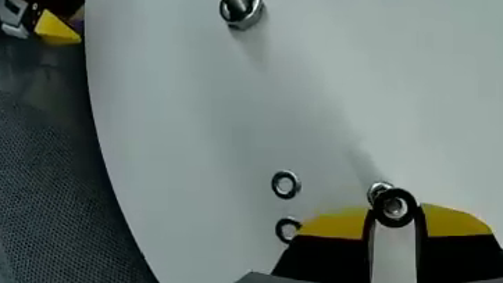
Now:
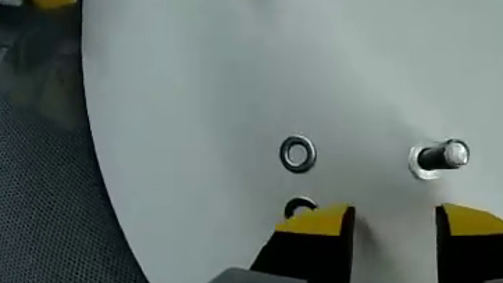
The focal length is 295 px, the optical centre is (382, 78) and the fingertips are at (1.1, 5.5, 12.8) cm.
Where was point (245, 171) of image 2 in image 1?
[244, 196]
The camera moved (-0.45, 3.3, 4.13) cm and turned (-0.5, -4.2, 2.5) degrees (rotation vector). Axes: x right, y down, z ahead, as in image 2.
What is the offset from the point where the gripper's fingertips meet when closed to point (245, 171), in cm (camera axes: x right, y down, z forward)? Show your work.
Match in image 1: (244, 196)
Lens distortion: too large to triangulate
Depth by eye: about 14.1 cm
Right of the camera: about -7.4 cm
Down from the camera: about 5.0 cm
From the fingertips = (right, down, depth) - fingertips = (-7.4, 5.0, 14.1) - (1.1, 5.5, 12.8) = (-8.5, -0.5, 1.3) cm
Is that point where the fingertips would close? no
